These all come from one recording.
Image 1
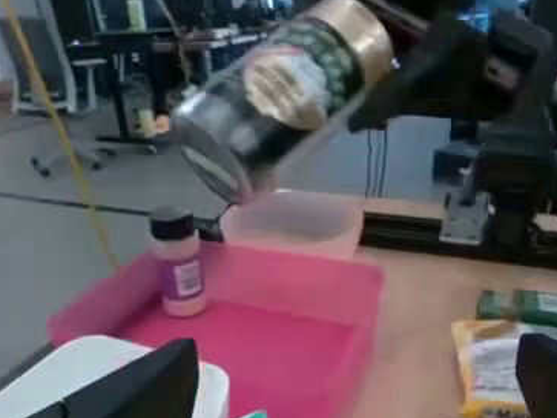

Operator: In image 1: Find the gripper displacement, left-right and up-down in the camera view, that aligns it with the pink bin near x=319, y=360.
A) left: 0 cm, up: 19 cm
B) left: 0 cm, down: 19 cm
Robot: B
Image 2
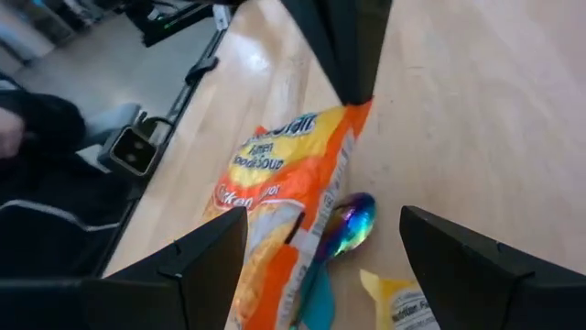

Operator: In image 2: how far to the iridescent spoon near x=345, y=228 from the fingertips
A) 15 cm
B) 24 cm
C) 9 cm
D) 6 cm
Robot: D
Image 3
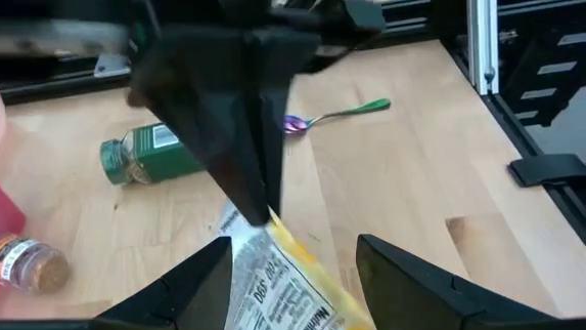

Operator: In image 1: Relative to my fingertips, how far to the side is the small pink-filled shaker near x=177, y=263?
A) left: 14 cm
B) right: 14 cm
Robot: A
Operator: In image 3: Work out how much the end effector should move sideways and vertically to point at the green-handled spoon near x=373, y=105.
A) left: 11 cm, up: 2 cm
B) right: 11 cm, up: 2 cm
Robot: B
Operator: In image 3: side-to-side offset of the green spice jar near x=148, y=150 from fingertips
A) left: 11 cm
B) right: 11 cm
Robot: A
